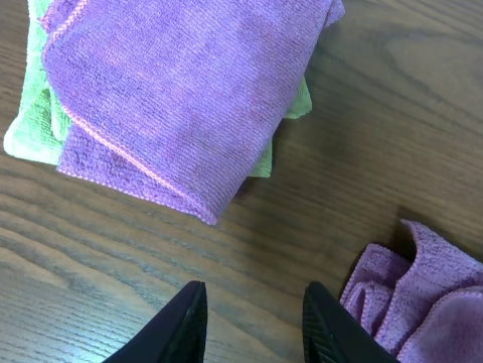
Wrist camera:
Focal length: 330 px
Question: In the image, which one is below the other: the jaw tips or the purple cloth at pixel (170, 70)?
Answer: the jaw tips

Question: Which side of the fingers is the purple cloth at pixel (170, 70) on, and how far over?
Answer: left by 0.041 m

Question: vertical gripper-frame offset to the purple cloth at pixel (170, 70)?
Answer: up by 0.050 m

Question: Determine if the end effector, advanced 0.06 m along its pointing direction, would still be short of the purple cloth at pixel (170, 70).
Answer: yes

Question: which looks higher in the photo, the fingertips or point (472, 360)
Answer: the fingertips

